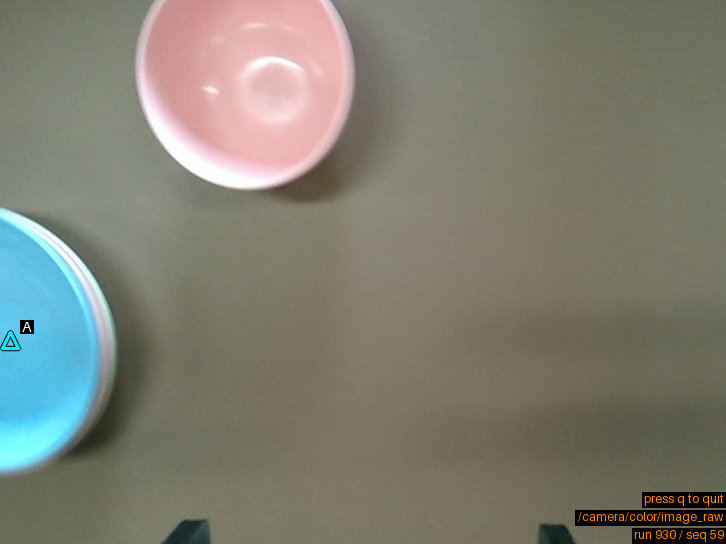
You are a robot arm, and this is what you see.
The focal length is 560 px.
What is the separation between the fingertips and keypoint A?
about 40.3 cm
